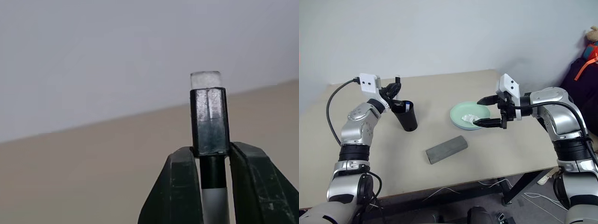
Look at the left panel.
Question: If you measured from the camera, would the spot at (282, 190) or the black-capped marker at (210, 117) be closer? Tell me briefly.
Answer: Going with the spot at (282, 190).

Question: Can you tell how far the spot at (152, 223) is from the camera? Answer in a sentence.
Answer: The camera is 2.6 inches from the spot at (152, 223).

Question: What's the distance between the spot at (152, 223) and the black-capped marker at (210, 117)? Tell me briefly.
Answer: Just about 2.0 inches.

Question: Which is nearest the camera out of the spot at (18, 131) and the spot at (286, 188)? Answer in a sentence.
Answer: The spot at (286, 188) is in front.

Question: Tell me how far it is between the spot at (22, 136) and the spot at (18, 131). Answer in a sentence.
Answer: The distance is about 0.4 inches.

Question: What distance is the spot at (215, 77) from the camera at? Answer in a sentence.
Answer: It's 4.3 inches away.

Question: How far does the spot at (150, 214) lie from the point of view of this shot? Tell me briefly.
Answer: 2.7 inches from the camera.

